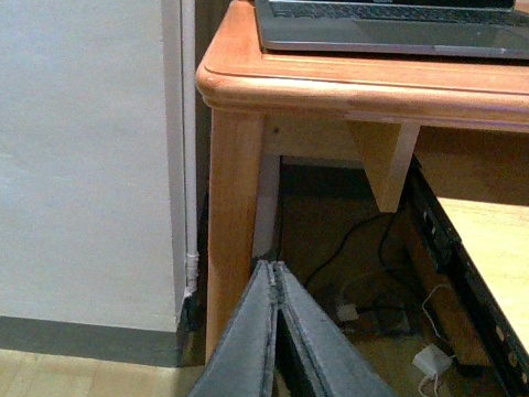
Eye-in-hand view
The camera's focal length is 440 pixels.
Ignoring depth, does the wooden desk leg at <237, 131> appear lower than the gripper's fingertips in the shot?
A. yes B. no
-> B.
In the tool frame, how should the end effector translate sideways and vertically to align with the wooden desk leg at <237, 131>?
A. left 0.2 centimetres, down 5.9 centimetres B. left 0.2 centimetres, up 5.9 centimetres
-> A.
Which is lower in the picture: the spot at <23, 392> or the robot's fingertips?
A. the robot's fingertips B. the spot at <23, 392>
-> B.
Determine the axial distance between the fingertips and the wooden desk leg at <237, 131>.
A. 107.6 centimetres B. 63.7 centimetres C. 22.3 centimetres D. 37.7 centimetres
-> C.
